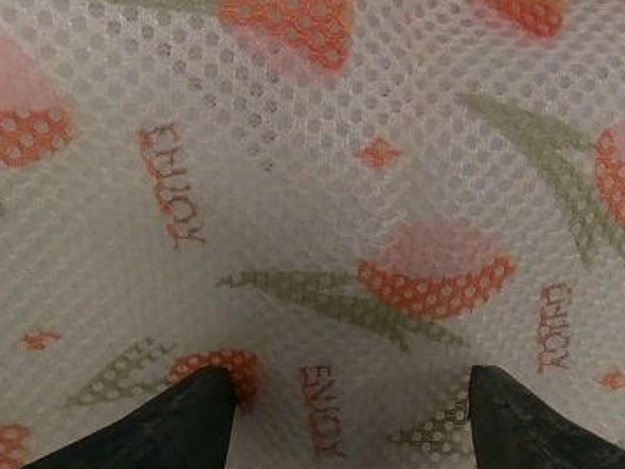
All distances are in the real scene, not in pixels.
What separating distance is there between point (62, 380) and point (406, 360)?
69 millimetres

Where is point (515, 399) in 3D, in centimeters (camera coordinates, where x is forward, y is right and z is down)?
(11.3, 3.5, 2.8)

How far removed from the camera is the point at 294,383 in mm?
145

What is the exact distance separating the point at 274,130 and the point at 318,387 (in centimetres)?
5.4

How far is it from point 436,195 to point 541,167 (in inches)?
0.87

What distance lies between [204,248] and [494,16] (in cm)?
7.2

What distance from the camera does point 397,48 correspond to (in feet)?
0.433

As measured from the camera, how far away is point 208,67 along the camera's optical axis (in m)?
0.128

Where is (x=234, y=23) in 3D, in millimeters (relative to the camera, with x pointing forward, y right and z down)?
(127, -13, -37)

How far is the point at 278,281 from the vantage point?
0.451 feet

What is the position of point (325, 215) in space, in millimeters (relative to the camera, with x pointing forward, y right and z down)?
(133, 3, -3)

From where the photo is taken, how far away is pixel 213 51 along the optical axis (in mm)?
127

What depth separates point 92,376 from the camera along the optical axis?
0.137 meters

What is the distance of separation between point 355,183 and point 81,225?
0.168 feet

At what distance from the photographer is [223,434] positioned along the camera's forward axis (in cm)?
13.8

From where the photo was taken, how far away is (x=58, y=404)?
137 millimetres

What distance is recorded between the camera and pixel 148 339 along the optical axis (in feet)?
0.455

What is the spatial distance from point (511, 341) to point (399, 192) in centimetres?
4.2
